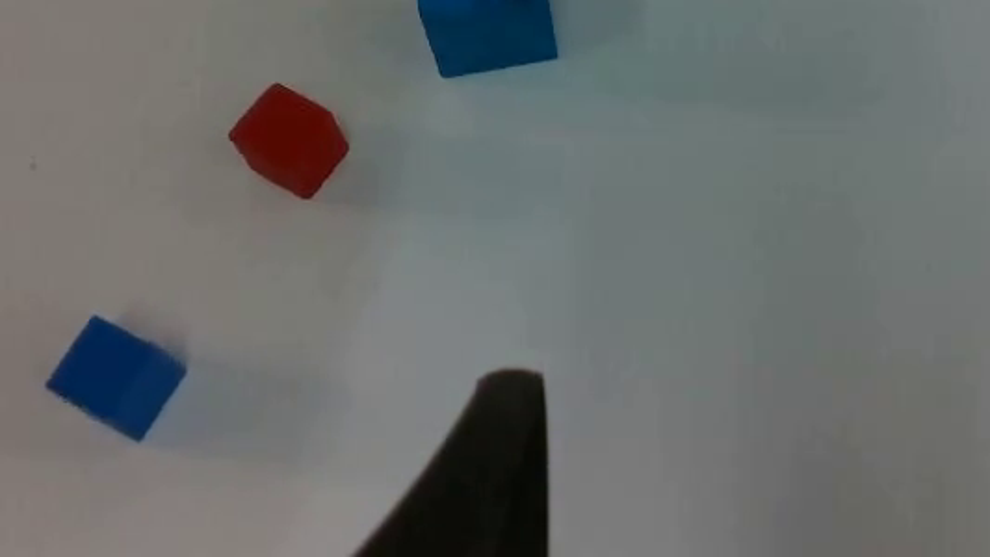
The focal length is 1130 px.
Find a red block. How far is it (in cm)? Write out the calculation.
Location: (290, 140)
Edges: (249, 109), (331, 170)
Span in the image = sqrt((331 - 249)^2 + (170 - 109)^2) = 102 px
True span ≈ 3.8 cm
Depth = focal length * true span / span in the image = 1130 * 3.8 / 102 = 42.1 cm
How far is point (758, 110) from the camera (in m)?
0.450
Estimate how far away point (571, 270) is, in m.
0.423
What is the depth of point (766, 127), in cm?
44.6
